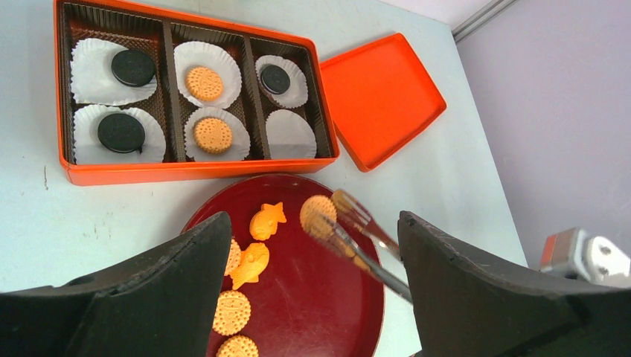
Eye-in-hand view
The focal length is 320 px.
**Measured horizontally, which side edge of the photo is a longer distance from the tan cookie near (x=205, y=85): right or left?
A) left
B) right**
B) right

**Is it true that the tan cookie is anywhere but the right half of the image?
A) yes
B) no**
A) yes

